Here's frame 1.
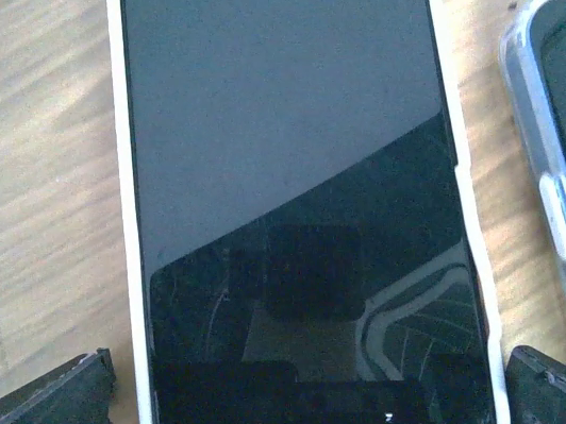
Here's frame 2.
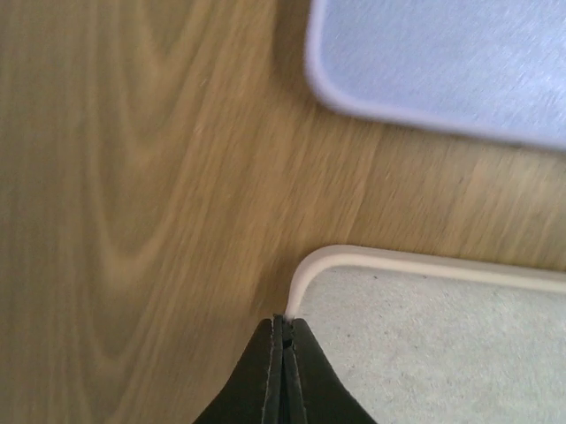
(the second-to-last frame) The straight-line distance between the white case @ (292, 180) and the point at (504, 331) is 6.1cm.
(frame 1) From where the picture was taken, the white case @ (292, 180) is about 9.6cm away.
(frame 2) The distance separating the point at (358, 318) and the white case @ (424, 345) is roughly 2.3cm.
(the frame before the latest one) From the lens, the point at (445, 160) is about 9.4cm away.
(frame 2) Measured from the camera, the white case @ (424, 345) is 10.6cm away.
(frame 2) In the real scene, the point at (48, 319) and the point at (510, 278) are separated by 14.2cm, point to point.
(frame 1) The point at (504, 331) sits 9.4cm from the camera.
